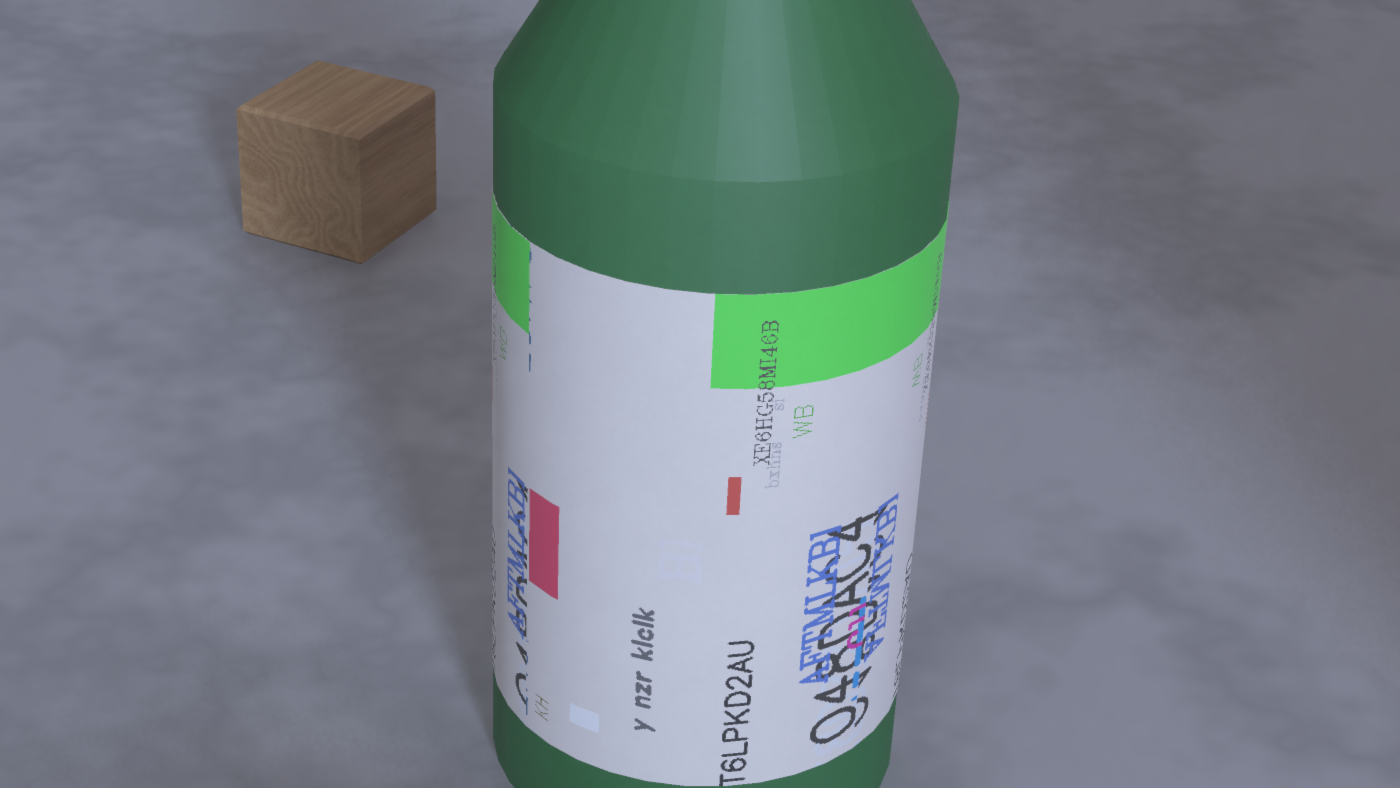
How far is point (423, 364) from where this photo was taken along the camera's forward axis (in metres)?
0.495

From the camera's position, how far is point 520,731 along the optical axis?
0.372m

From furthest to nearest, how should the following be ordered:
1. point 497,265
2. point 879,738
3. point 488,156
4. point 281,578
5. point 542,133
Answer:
1. point 488,156
2. point 281,578
3. point 879,738
4. point 497,265
5. point 542,133

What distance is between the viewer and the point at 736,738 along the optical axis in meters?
0.355

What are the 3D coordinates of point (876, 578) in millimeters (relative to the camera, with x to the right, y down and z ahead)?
(26, 27, 354)

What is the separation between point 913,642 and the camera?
418 millimetres

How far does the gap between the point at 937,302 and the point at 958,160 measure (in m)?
0.255

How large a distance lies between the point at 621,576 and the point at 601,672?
0.018 meters

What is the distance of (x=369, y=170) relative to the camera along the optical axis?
1.717 ft

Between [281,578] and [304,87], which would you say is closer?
[281,578]

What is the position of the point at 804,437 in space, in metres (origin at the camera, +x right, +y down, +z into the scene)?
(0.014, 0.006, 0.331)

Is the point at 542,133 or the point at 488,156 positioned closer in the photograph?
the point at 542,133

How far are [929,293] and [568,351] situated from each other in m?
0.052

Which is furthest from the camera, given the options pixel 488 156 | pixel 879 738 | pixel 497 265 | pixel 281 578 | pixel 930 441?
pixel 488 156

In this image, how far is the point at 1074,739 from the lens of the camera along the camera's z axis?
396mm

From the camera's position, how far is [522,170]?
325 mm

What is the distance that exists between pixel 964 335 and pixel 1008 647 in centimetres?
11.3

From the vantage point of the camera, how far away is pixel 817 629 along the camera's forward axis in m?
0.350

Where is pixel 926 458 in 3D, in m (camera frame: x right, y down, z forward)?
(0.044, 0.013, 0.471)

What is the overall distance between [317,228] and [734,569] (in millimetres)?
221

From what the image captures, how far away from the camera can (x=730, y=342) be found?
1.052 ft

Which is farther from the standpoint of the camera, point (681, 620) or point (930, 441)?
point (930, 441)

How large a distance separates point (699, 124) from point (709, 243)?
1.6 cm
